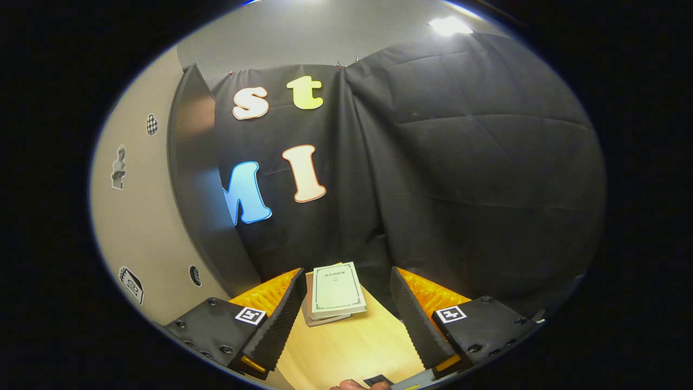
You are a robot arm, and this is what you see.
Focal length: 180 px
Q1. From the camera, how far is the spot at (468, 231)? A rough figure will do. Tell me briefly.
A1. Depth: 22 inches.

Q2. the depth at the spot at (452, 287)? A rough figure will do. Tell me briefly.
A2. Around 25 inches.

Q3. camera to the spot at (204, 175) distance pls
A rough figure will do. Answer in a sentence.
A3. That's 13 inches.

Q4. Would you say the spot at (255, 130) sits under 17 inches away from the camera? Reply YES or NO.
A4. NO.

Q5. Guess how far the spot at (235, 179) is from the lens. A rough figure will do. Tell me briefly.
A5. Somewhere near 25 inches.

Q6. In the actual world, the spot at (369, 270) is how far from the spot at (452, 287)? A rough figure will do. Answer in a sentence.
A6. They're about 19 inches apart.

